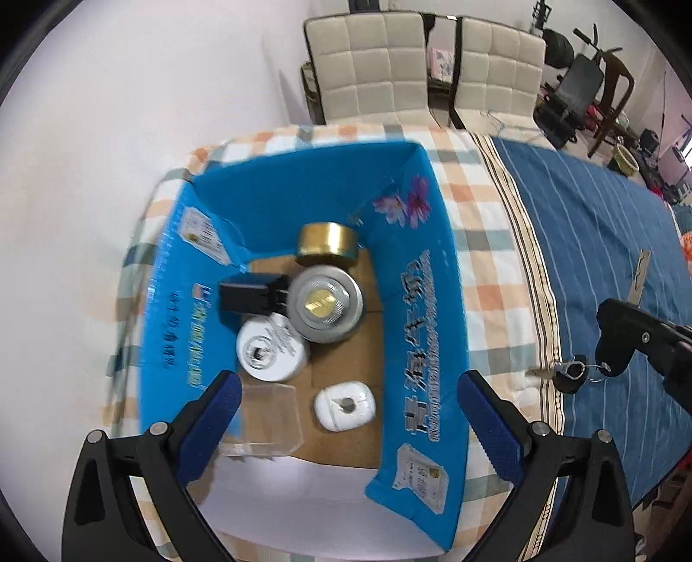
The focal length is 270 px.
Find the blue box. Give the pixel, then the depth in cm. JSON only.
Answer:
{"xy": [436, 302], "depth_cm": 17.7}

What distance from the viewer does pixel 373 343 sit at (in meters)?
0.253

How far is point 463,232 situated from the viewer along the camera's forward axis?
0.282 meters

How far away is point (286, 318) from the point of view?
236mm

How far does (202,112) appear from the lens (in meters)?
0.366

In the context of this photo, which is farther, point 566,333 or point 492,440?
point 566,333

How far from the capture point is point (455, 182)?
0.304m

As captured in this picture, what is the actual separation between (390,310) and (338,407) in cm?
10.0

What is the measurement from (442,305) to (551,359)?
186 millimetres

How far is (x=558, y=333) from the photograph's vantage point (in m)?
0.233

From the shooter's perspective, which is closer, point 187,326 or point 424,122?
point 187,326

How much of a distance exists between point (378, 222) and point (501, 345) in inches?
7.09

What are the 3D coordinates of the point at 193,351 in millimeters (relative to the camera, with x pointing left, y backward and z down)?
(143, -216, 52)

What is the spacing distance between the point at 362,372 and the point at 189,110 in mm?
509

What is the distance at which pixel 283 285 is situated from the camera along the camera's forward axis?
24.8 cm

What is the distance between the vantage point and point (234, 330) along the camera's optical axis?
266 millimetres

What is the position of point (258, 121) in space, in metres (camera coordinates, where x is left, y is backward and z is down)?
(0.243, -0.594, -0.484)

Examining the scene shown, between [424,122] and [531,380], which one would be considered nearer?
[531,380]
